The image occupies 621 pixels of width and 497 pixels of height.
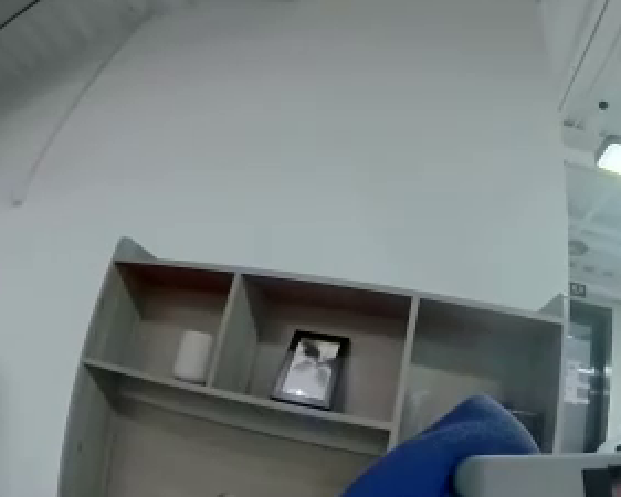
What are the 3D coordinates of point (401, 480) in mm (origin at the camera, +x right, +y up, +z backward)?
(41, -111, -130)

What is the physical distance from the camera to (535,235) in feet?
2.25

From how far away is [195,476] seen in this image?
57.3cm

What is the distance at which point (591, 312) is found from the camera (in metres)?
2.62

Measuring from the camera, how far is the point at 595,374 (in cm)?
231.6

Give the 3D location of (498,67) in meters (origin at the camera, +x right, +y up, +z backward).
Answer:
(0.581, 0.654, -1.026)

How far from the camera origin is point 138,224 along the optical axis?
0.99 m

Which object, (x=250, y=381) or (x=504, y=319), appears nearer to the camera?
(x=504, y=319)

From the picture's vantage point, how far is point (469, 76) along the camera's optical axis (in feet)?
3.32

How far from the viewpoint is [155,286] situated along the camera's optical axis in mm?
799

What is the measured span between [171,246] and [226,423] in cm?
49.8

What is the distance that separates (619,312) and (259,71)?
379.9 centimetres

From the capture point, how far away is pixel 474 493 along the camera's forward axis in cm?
11.3

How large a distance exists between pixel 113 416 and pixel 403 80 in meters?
1.20

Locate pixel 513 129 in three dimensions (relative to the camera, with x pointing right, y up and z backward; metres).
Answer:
(0.546, 0.375, -0.867)

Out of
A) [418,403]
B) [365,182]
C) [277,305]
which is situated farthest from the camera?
[365,182]

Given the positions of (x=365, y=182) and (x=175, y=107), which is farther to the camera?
(x=175, y=107)

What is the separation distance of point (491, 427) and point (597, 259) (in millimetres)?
3464

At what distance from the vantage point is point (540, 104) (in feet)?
2.99

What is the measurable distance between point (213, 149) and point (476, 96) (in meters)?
0.79

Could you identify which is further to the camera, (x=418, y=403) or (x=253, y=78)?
(x=253, y=78)

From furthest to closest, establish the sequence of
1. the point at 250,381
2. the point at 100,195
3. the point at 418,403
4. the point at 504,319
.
the point at 100,195 > the point at 250,381 > the point at 418,403 > the point at 504,319

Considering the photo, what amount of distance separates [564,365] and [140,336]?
2.871 feet
